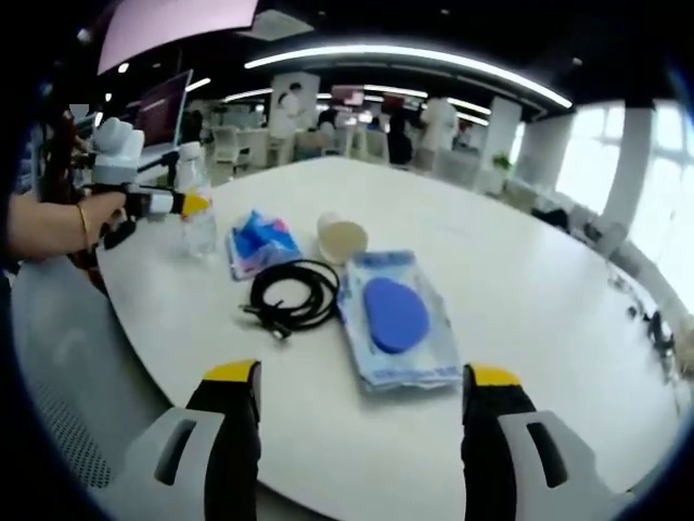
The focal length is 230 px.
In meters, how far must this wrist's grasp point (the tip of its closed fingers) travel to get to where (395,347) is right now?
0.098

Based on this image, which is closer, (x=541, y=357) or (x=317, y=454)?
(x=317, y=454)

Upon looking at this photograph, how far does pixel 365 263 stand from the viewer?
0.328m

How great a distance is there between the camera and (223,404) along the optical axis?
6.5 cm

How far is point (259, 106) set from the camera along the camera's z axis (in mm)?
4312

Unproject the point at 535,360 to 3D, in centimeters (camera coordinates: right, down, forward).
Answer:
(23.9, 13.1, 22.1)

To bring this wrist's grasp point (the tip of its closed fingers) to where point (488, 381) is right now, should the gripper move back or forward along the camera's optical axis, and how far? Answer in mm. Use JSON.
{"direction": "back", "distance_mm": 46}

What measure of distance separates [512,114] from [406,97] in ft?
10.740

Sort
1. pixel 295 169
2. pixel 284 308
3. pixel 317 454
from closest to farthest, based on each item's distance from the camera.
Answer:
1. pixel 317 454
2. pixel 284 308
3. pixel 295 169

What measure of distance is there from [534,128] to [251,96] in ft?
22.900

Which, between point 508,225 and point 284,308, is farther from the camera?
point 508,225

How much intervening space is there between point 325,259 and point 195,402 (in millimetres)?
295

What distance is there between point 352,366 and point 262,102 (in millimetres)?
6292

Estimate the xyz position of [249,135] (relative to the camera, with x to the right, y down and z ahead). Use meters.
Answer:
(-1.933, -2.305, 3.316)

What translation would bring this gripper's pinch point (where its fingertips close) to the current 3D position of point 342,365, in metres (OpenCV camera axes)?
(-0.027, 0.042, 0.079)

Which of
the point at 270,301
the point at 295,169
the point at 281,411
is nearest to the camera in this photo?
the point at 281,411

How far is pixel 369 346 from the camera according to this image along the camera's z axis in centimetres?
21.8

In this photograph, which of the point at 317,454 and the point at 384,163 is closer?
the point at 317,454

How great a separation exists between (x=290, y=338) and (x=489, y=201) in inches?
39.48

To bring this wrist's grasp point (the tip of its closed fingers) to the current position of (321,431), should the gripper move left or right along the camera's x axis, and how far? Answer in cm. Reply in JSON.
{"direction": "left", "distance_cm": 4.1}

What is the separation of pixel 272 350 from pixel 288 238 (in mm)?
213

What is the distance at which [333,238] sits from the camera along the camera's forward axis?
318 mm

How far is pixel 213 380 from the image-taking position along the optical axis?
0.260ft

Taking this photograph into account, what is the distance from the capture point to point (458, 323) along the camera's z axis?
0.271 metres

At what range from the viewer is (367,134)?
7.790ft

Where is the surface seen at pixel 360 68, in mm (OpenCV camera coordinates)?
(61, -4650, 4016)

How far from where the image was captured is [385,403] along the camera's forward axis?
17.8cm
